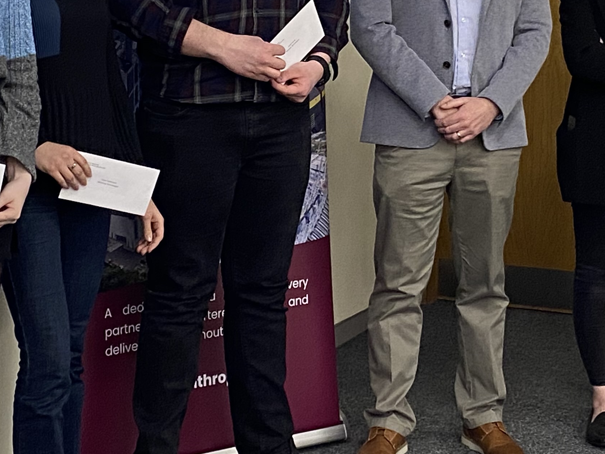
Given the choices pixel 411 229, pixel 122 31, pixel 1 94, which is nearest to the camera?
pixel 1 94

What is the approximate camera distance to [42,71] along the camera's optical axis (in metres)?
2.51

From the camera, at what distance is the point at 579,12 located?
11.1ft

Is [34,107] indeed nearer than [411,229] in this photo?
Yes

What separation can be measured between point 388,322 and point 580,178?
25.2 inches

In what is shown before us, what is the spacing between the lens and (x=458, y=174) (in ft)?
10.8

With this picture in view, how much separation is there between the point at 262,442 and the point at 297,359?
0.35 metres

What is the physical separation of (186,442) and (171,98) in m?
0.95

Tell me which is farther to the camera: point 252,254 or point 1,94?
point 252,254

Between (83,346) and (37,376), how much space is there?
278 millimetres

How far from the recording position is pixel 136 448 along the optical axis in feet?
9.94

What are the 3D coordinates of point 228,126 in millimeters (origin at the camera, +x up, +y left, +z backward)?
(223, 164, -2850)

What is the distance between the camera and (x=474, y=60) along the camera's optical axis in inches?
128

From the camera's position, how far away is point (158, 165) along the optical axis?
2.86 metres

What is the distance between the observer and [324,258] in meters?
3.50

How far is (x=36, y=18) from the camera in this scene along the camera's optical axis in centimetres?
244

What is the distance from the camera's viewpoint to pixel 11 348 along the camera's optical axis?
9.83ft

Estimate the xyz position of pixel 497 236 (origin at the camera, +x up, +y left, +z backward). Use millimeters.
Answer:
(-23, -505, -3335)

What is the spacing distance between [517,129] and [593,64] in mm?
262

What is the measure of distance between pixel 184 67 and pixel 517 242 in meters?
2.48

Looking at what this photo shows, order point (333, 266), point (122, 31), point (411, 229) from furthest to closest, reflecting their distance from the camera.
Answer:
point (333, 266)
point (411, 229)
point (122, 31)

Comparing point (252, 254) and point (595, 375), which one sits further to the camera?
point (595, 375)

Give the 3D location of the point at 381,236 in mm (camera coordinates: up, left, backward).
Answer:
(-25, -207, -3364)
